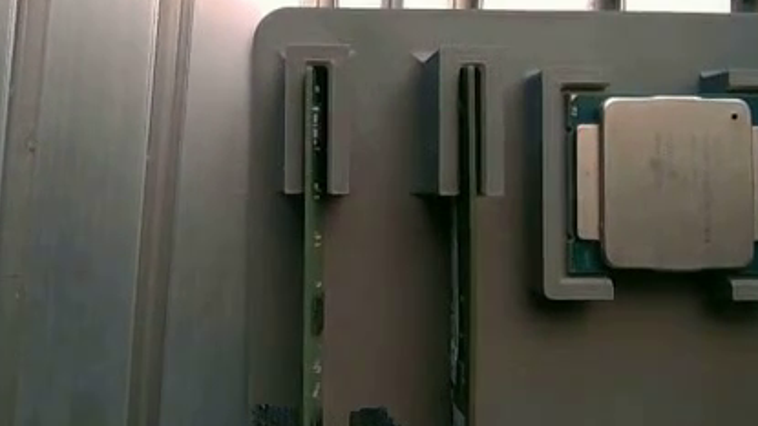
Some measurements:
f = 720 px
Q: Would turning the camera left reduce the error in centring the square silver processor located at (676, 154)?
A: no
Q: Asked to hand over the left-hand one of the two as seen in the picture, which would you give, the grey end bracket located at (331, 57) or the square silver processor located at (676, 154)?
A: the grey end bracket
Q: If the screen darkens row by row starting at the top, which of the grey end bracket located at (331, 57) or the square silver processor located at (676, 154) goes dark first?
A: the grey end bracket
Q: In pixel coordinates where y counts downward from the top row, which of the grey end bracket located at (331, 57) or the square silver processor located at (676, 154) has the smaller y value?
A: the grey end bracket
